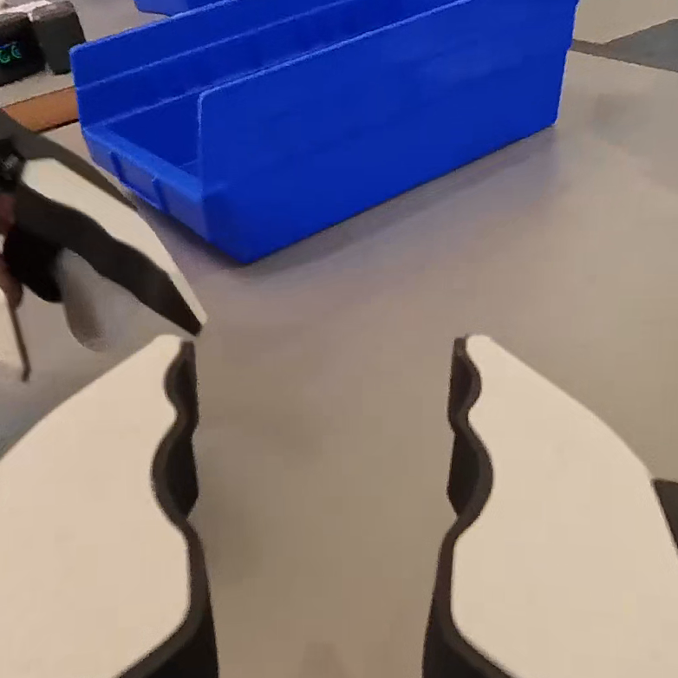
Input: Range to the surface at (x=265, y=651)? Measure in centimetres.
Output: Depth: 21.0 cm.
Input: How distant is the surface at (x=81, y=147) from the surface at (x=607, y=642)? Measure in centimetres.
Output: Somewhere around 68.3 cm.
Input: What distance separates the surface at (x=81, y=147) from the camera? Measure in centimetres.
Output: Its depth is about 66.2 cm.
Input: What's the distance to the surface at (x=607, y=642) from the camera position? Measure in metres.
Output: Looks like 0.069 m.
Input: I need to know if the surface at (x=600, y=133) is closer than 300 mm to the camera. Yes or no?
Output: no
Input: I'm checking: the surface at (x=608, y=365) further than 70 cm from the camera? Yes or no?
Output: no
